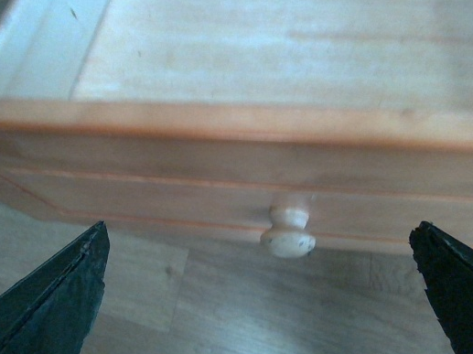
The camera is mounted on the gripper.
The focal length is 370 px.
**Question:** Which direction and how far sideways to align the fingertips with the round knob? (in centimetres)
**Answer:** right: 1.9

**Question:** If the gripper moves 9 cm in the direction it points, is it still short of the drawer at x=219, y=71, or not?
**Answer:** Yes

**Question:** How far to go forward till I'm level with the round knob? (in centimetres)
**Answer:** 4.5

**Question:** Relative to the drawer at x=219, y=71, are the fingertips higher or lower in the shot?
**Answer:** Lower

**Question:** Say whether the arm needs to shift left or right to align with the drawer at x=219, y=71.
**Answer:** left

